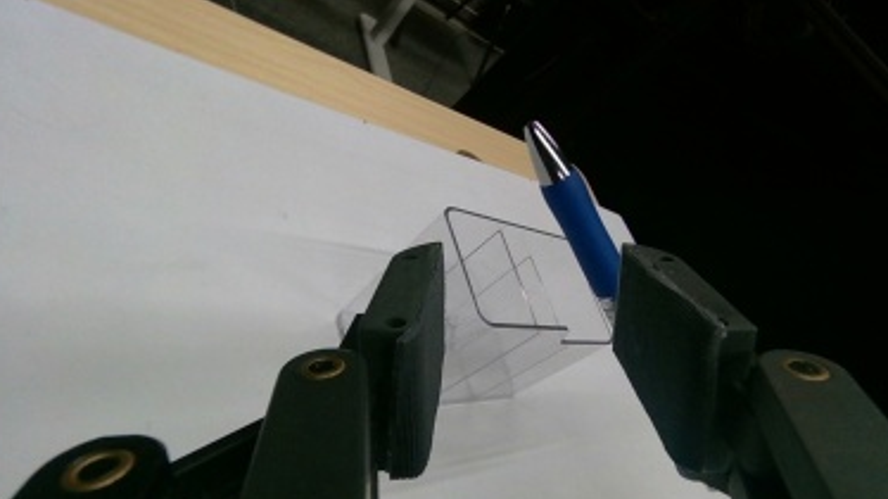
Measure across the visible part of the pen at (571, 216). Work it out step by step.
Physical size: about 1.2 cm
Endpoints: (557, 223), (597, 205)
Size in the image = sqrt((597 - 557)^2 + (223 - 205)^2) = 44 px
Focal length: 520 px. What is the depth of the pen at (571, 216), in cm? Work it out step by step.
Distance = focal length * physical size / size in the image = 520 * 1.2 / 44 = 14.2 cm
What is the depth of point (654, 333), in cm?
9.4
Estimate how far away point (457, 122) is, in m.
0.557
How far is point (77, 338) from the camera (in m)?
0.202
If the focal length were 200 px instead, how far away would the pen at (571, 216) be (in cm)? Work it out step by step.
Distance = focal length * physical size / size in the image = 200 * 1.2 / 44 = 5.5 cm
